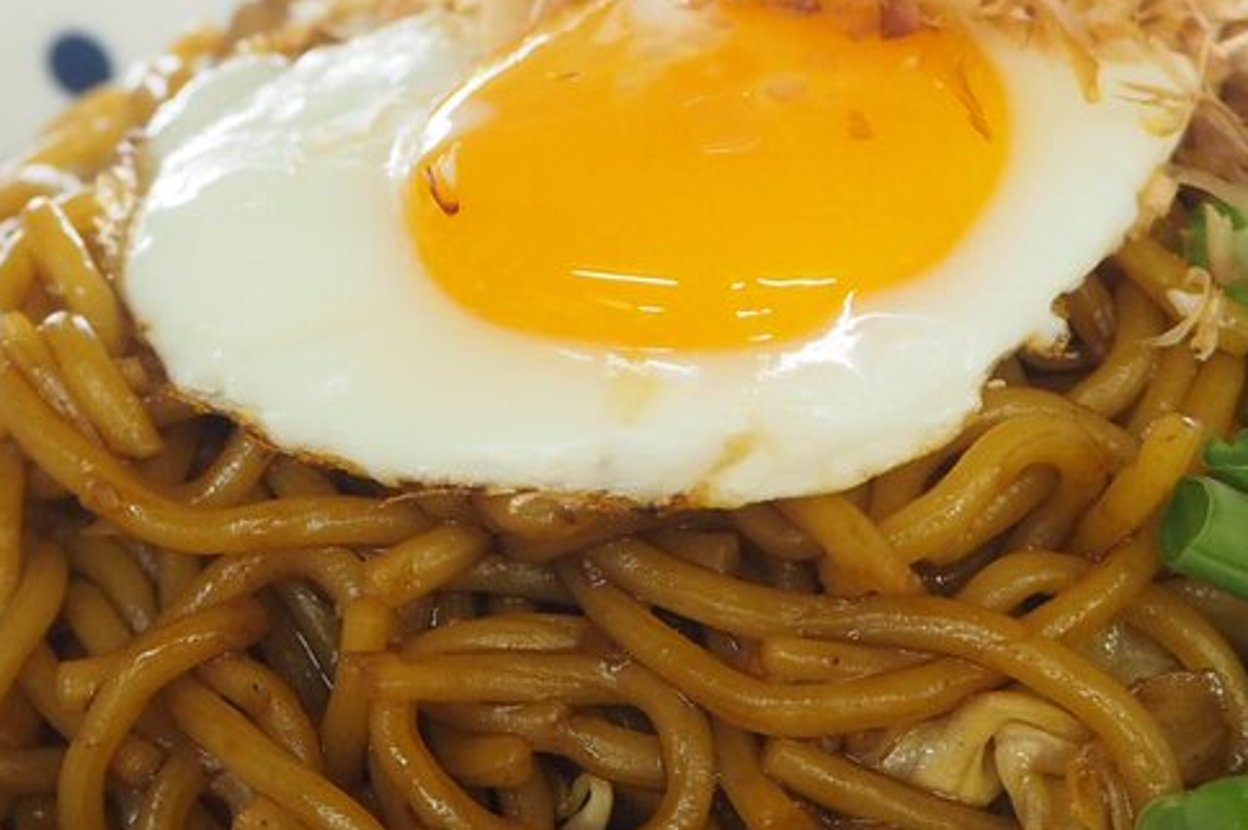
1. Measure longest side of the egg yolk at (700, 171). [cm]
5.3
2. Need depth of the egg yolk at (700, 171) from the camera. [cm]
26.2
